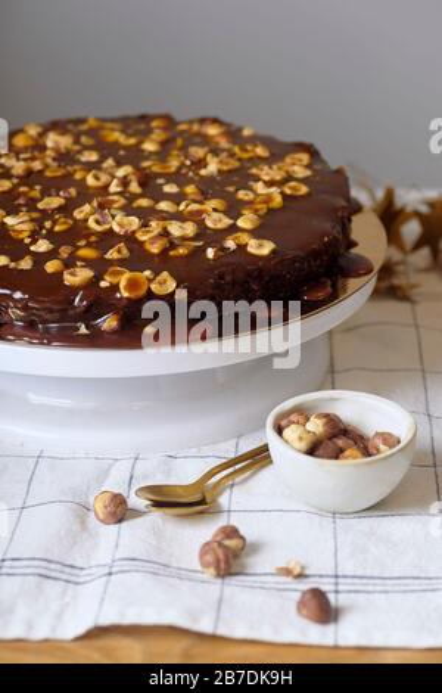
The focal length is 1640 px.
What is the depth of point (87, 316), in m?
0.877
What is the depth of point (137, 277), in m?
0.877
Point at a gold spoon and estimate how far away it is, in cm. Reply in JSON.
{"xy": [195, 485], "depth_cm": 88.0}
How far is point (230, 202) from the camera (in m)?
0.978
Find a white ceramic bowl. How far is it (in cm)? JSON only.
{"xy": [338, 472], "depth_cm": 83.9}
